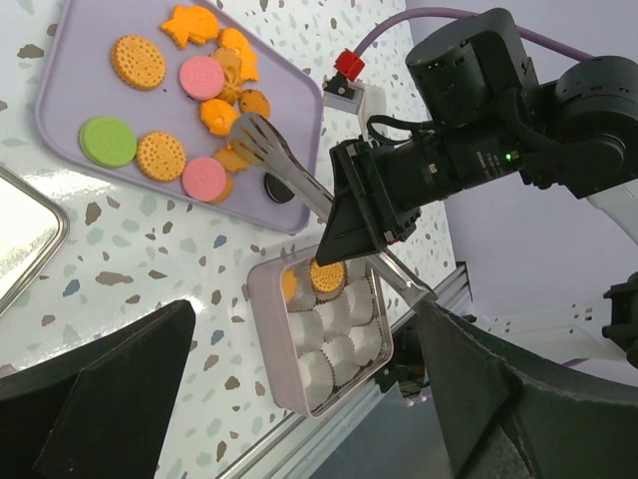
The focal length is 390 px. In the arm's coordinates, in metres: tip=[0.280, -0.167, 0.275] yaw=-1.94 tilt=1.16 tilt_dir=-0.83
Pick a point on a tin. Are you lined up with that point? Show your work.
Tin: pixel (264, 339)
Going straight down, the gripper lands at: (91, 296)
Gap right in the image ≈ 0.182 m
Gap up in the image ≈ -0.052 m
Image right, in the arm's axes = (cos(yaw), sin(yaw)) = (cos(-1.94), sin(-1.94)) = (-0.361, -0.933)
Image up, in the arm's axes = (-sin(yaw), cos(yaw)) = (0.933, -0.361)
Move = gap right × image right + gap up × image up = 0.182 × (-0.361, -0.933) + (-0.052) × (0.933, -0.361) = (-0.114, -0.151) m
New position = tip + move = (0.280, -0.167) + (-0.114, -0.151) = (0.166, -0.318) m
Length of the move = √((-0.114)² + (-0.151)²) = 0.189 m
Lined up (within 0.02 m)? 0.189 ≥ 0.02, so no
